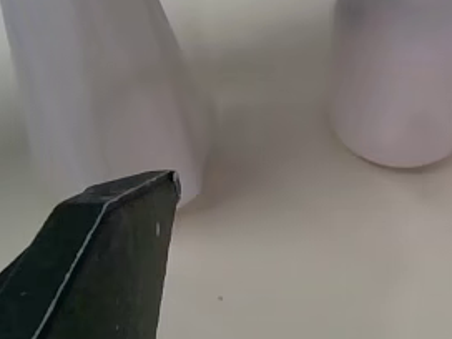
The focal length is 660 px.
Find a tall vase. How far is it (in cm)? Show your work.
Location: (113, 103)
Endpoints: (12, 58), (169, 25)
Apparent size = sqrt((169 - 12)^2 + (58 - 25)^2) = 160 px
Physical size: about 5.8 cm
Depth = focal length * physical size / apparent size = 660 * 5.8 / 160 = 23.9 cm
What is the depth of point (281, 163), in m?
0.321
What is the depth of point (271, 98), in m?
0.348
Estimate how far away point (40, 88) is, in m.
0.240
